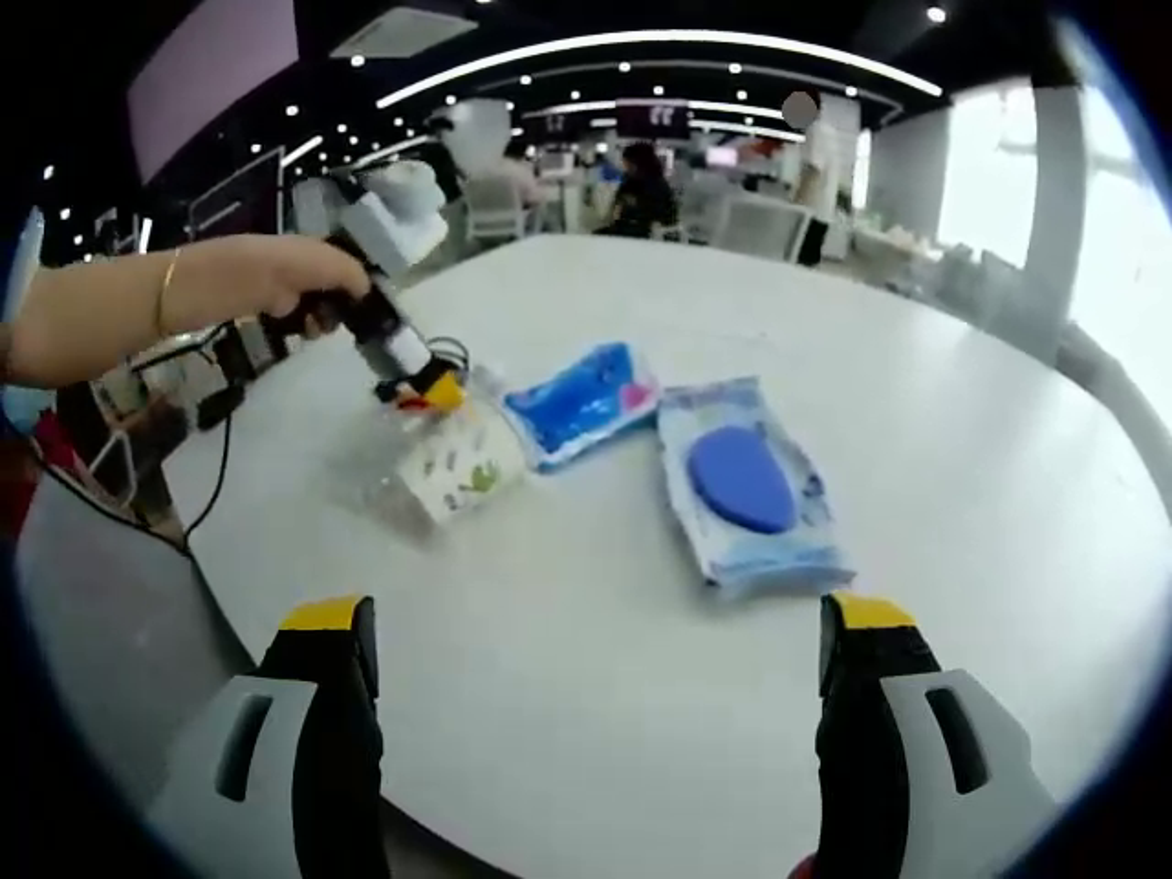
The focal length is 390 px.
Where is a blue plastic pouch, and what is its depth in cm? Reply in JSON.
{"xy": [599, 398], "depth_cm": 34.3}
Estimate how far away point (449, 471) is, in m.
0.236
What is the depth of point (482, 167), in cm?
238.9
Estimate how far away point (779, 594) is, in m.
0.206
